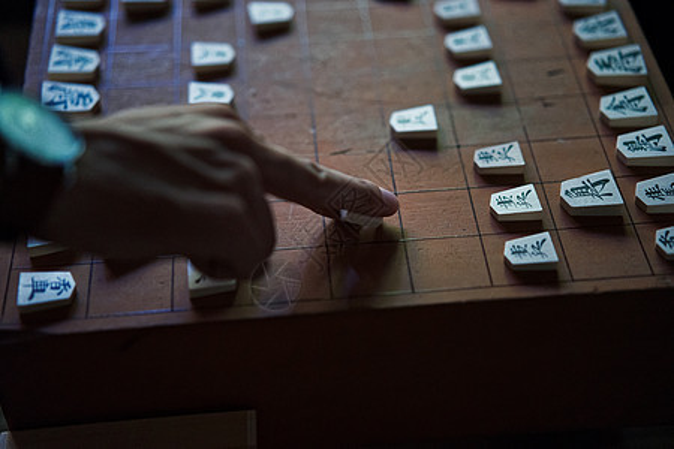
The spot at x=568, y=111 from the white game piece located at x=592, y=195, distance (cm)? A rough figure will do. approximately 7 centimetres
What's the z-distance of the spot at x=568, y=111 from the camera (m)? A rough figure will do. approximately 0.55 metres
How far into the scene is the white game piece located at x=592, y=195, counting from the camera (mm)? approximately 502 millimetres
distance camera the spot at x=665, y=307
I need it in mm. approximately 481 millimetres
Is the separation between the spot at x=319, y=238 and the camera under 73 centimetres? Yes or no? yes
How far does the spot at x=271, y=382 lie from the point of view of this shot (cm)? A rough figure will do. approximately 50 centimetres
